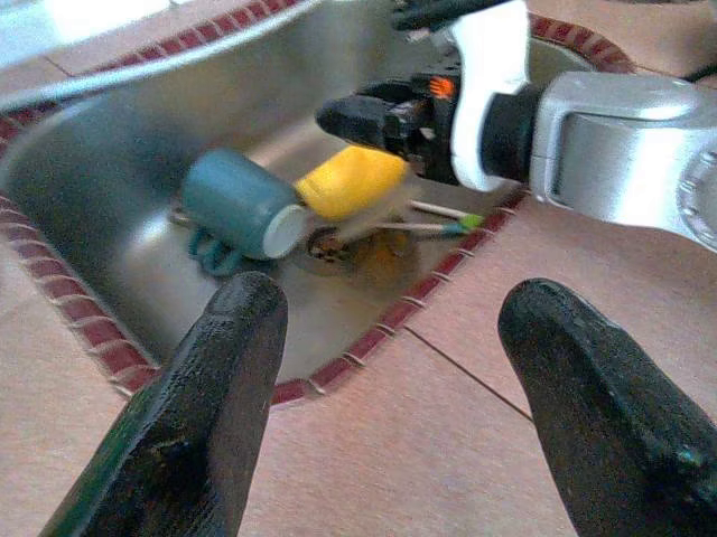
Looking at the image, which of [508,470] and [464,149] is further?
[464,149]

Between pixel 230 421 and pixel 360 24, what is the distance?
0.487 m

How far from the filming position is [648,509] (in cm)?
5.8

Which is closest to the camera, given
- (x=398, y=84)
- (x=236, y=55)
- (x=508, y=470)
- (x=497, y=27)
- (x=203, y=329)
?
(x=203, y=329)

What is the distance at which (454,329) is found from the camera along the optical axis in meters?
0.187

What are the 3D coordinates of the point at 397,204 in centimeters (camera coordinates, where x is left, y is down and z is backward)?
(-3.5, -6.1, -46.2)

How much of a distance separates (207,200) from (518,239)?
0.269 m

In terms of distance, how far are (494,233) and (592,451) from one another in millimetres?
161

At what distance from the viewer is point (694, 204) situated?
0.169 m

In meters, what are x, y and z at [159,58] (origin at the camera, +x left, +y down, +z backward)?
(0.166, -0.168, -0.368)

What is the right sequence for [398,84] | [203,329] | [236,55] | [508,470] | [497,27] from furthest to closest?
[236,55] > [398,84] > [497,27] > [508,470] > [203,329]

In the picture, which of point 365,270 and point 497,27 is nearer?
point 497,27

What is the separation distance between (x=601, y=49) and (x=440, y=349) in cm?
29.8

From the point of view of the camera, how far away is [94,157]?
355mm

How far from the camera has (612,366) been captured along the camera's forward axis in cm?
6.8

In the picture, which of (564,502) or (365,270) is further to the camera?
(365,270)

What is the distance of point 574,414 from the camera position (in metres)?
0.074

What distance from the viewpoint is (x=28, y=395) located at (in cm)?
17.6

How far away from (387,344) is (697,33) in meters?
0.352

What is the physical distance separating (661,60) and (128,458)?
393mm

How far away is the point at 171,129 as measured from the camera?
1.307 feet

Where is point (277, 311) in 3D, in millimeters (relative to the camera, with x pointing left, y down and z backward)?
(18, 10, -95)

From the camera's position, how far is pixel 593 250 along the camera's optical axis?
21.0 cm
